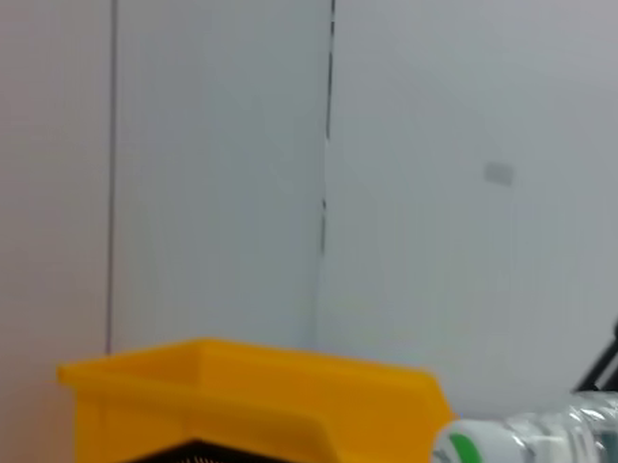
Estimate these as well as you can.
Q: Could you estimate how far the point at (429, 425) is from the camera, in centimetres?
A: 49.6
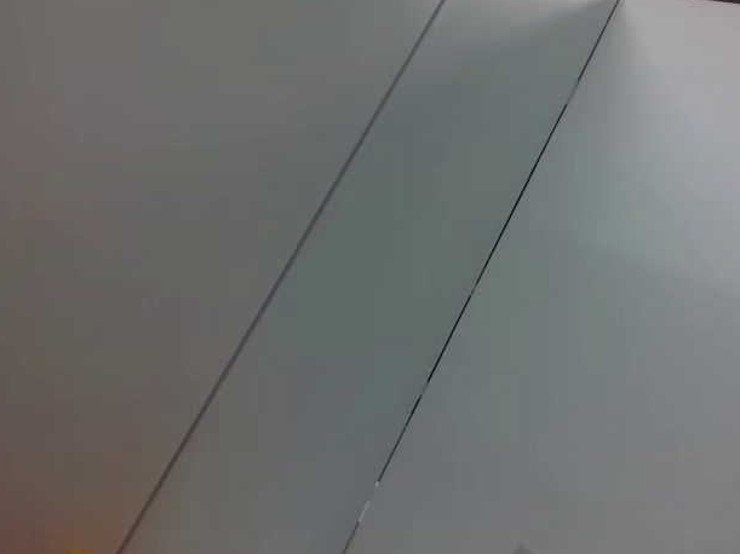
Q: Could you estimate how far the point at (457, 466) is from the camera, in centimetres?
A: 88.3
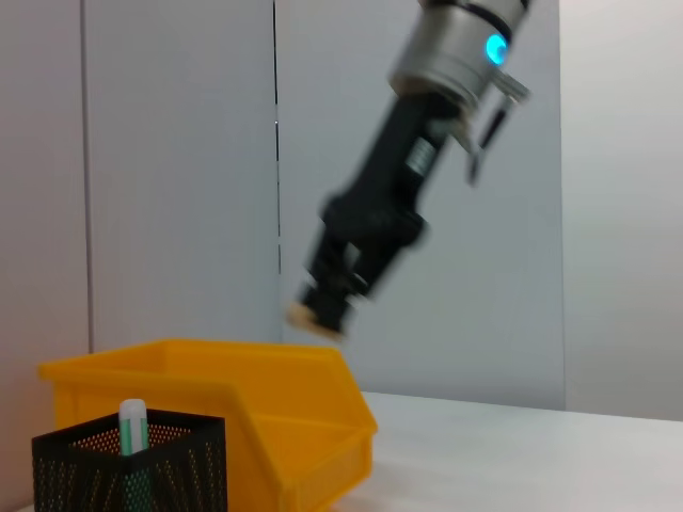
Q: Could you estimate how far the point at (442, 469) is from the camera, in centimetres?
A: 58.5
